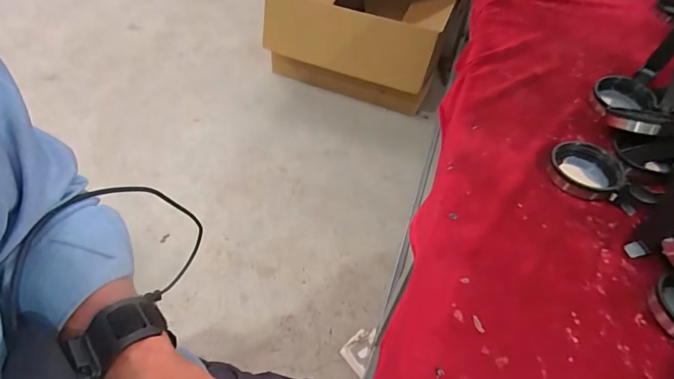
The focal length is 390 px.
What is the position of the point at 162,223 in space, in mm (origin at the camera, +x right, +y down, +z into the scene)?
(-560, 106, 1235)

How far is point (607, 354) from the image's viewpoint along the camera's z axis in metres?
0.34

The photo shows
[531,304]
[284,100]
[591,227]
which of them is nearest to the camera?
[531,304]

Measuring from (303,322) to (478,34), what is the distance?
816 mm

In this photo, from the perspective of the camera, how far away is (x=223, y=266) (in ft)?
3.75

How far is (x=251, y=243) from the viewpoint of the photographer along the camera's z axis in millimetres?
1197

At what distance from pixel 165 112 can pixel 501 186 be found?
144.0 cm

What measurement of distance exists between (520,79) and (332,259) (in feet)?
2.58

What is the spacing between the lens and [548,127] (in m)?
0.50

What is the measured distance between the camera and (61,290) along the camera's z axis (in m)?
0.27

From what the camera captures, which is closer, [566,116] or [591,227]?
[591,227]

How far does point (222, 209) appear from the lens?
4.071ft

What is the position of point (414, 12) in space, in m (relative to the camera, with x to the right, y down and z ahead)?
(0.323, -0.751, 1.638)

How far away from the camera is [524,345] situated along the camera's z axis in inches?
13.40

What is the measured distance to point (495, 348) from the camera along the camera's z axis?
33.7 cm

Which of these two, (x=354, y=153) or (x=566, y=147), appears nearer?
(x=566, y=147)

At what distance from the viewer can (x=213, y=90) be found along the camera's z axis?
1596 mm

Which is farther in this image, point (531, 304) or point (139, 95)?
point (139, 95)

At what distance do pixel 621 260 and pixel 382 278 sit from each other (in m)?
0.81

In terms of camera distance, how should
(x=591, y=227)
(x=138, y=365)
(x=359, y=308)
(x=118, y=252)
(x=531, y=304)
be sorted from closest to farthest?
(x=138, y=365), (x=118, y=252), (x=531, y=304), (x=591, y=227), (x=359, y=308)

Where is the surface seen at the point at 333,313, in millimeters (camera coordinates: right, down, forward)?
(-13, 336, 1096)

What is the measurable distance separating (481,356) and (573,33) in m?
0.57

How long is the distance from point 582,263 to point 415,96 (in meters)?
1.31
